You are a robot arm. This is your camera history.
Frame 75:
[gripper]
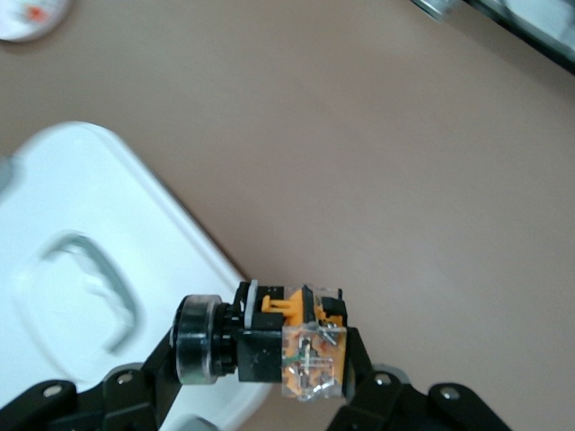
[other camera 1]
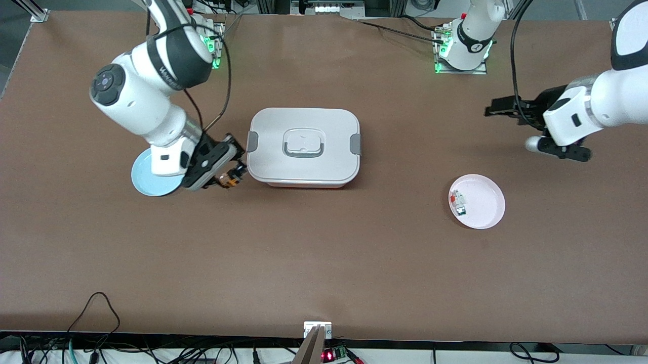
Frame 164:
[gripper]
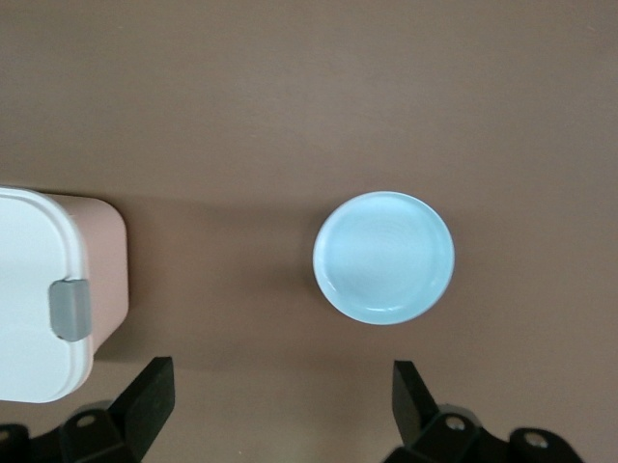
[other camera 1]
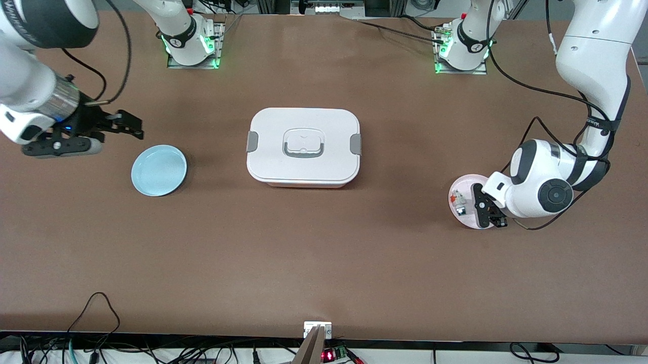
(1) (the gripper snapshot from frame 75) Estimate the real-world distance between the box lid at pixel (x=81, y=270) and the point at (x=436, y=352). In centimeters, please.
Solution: 37.6
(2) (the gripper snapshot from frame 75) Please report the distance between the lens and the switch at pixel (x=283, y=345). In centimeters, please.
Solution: 12.5
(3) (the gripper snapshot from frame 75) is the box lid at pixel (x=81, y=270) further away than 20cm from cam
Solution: Yes.
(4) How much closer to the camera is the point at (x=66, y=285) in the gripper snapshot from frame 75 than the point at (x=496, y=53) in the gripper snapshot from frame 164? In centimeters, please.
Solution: 14.0
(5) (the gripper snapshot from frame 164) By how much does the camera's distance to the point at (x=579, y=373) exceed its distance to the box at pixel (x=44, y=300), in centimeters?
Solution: 15.9
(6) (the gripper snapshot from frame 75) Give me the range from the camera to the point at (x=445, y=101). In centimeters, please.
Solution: 43.2
